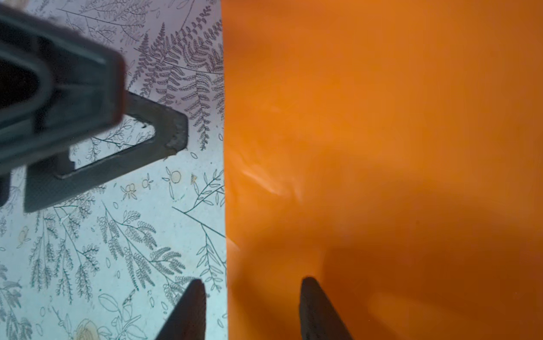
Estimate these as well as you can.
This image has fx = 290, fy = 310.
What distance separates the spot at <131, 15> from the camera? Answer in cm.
Roughly 24.2 centimetres from the viewpoint.

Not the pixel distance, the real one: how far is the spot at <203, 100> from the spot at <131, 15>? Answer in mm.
Around 126 millimetres, point to point.

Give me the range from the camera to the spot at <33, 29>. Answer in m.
I'd say 0.053 metres.

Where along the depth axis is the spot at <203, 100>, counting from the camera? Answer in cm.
Approximately 19.6 centimetres.

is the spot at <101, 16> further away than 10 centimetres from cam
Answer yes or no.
yes

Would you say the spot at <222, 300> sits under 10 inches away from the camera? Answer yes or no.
yes

